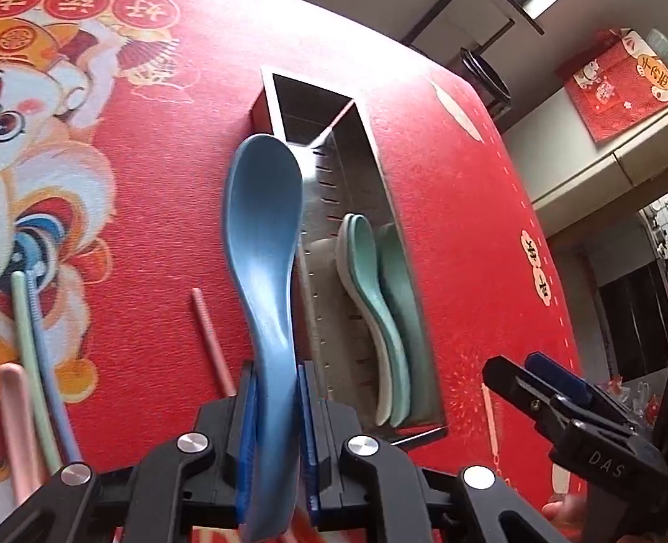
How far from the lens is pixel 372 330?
253 mm

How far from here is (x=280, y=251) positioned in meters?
0.137

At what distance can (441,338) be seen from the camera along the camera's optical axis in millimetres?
319

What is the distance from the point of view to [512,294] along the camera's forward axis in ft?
1.401

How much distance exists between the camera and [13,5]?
19.3cm

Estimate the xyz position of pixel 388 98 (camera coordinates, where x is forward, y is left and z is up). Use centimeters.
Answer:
(44.0, -7.3, 21.3)

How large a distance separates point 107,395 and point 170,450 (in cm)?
12.5

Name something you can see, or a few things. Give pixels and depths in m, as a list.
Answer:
- blue spoon (263,226): 0.135 m
- steel utensil tray (357,182): 0.312 m
- pink chopstick (215,349): 0.202 m
- pink spoon handle (15,425): 0.123 m

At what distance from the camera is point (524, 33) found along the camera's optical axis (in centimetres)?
132.5

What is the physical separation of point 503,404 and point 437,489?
12.59 inches

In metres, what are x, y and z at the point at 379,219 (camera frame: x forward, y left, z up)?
(0.290, -0.035, 0.040)

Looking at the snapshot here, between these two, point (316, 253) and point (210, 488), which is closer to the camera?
point (210, 488)

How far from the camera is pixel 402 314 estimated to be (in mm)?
266

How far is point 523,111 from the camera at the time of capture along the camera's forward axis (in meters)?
1.840

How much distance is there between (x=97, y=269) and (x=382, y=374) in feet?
0.613

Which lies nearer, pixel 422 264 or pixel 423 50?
pixel 422 264

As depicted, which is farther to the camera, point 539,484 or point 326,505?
point 539,484

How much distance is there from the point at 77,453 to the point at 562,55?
2185 mm
